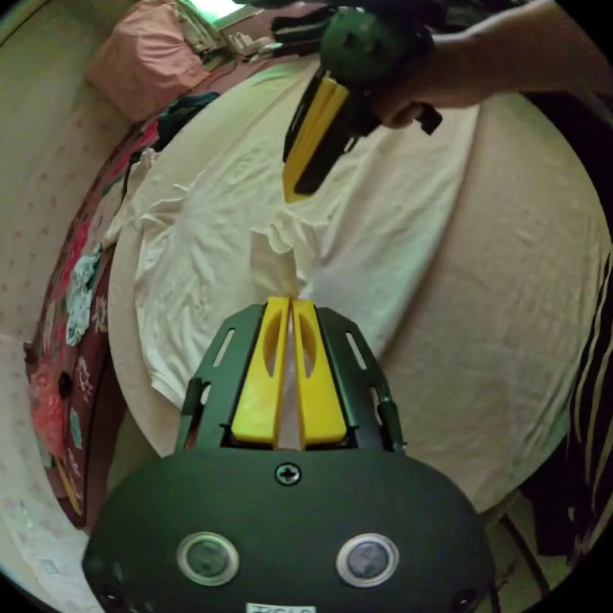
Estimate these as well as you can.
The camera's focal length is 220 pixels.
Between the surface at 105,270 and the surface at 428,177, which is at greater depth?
surface at 105,270
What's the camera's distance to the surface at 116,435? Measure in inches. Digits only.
22.7
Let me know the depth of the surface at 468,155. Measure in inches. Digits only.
7.7
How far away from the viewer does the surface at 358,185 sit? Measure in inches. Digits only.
9.0
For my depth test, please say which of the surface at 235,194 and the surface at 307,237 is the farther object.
surface at 235,194
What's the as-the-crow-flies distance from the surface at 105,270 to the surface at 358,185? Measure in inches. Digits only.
30.0
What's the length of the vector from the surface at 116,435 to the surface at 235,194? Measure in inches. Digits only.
37.5
